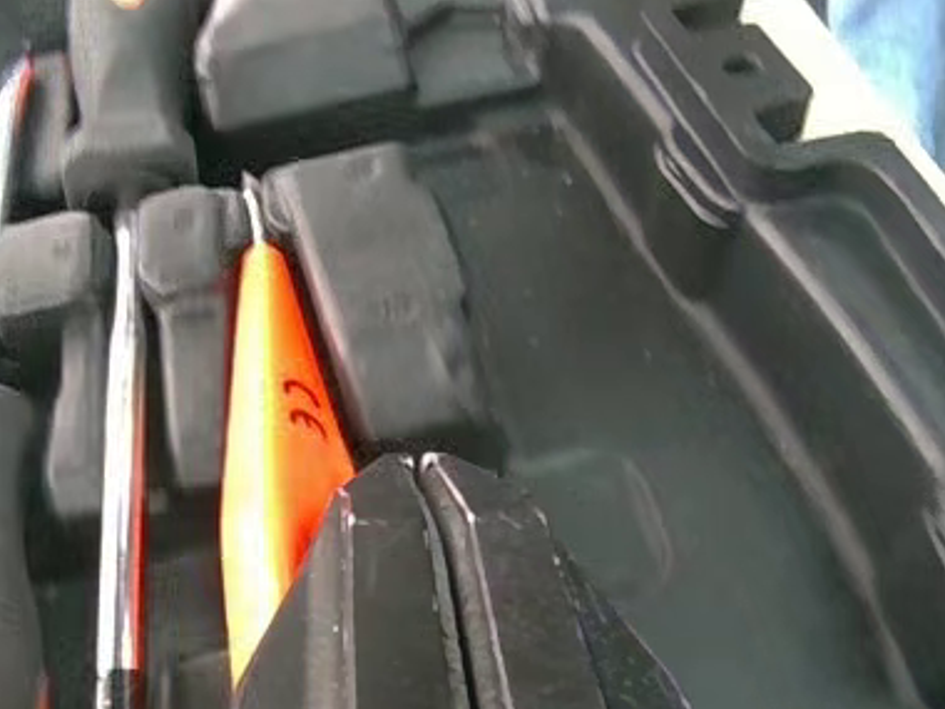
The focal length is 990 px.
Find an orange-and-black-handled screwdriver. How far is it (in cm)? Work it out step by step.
Location: (284, 461)
Edge pixels: (228, 435), (345, 443)
Apparent size = √((345 - 228)² + (443 - 435)²) = 117 px
Physical size ≈ 1.4 cm
Distance from the camera = focal length · physical size / apparent size = 990 · 1.4 / 117 = 11.8 cm
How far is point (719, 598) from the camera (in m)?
0.11
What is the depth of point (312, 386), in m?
0.12
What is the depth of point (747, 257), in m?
0.12
